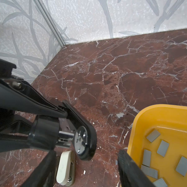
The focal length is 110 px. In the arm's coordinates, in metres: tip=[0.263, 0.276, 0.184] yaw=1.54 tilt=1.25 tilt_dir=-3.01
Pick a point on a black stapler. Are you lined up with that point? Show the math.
Black stapler: pixel (86, 142)
Spot straight below the gripper: (91, 158)
Gap right in the picture ≈ -0.003 m
Gap up in the picture ≈ 0.013 m
Picture right, in the arm's axes = (cos(yaw), sin(yaw)) = (cos(1.54), sin(1.54)) = (0.031, 1.000)
Picture up, in the arm's axes = (-sin(yaw), cos(yaw)) = (-1.000, 0.031)
Move = gap right × picture right + gap up × picture up = -0.003 × (0.031, 1.000) + 0.013 × (-1.000, 0.031) = (-0.013, -0.003) m
Goal = tip + move = (0.263, 0.276) + (-0.013, -0.003) = (0.250, 0.273) m
Length of the move = √((-0.013)² + (-0.003)²) = 0.013 m
Lined up (within 0.02 m)? 0.013 < 0.02, so yes
